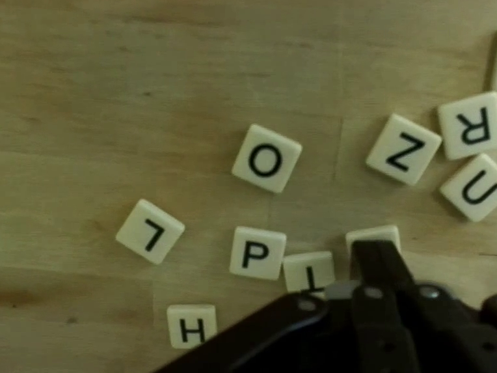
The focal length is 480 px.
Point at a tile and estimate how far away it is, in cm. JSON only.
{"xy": [374, 234], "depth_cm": 17.2}
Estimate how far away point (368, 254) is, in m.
0.154
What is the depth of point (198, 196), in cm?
16.9
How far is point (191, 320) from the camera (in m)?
0.186
